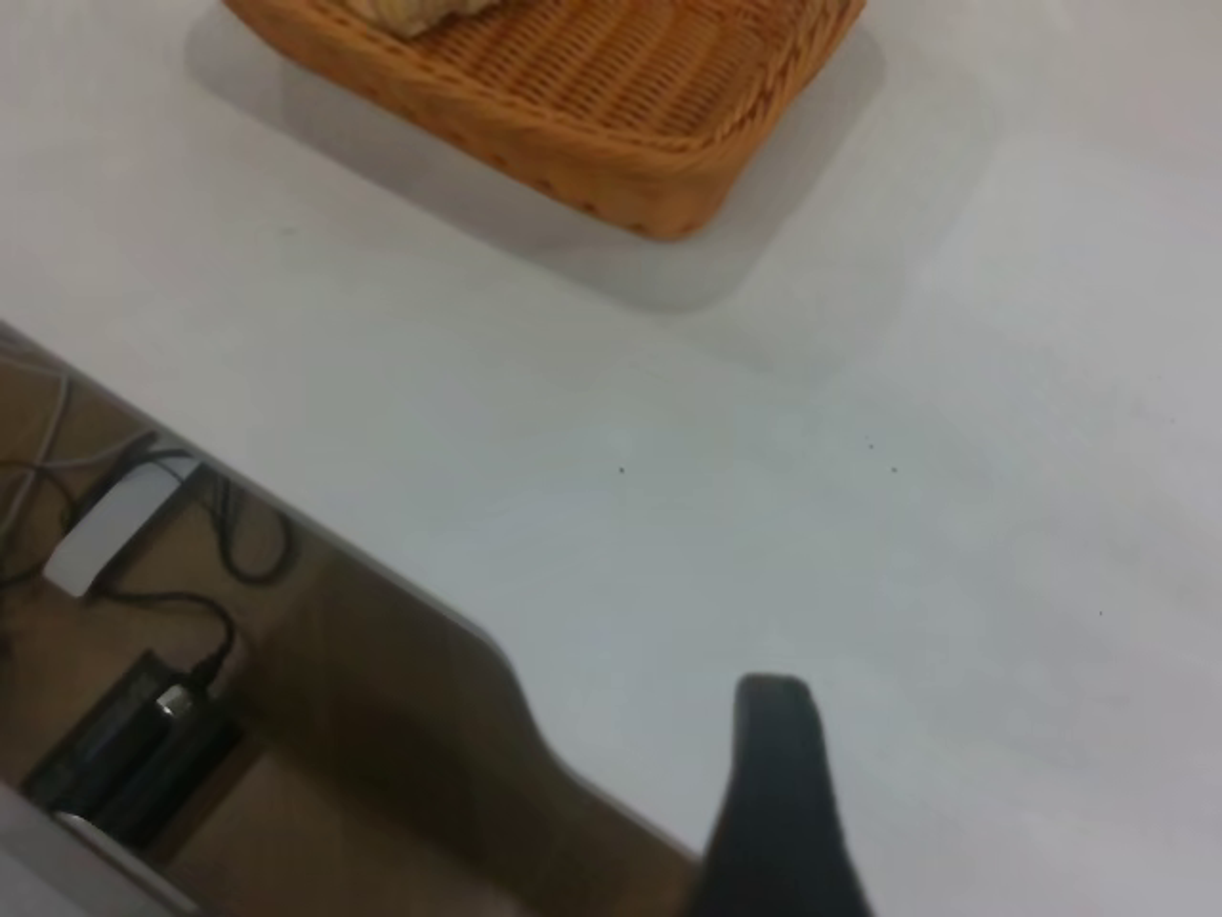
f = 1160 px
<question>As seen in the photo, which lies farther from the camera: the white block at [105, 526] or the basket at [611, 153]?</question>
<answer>the white block</answer>
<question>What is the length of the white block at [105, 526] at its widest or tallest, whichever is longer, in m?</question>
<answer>0.181 m</answer>
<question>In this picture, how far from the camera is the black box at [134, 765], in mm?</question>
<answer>1170 mm</answer>
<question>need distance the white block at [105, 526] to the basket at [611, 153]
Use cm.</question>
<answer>107.4 cm</answer>
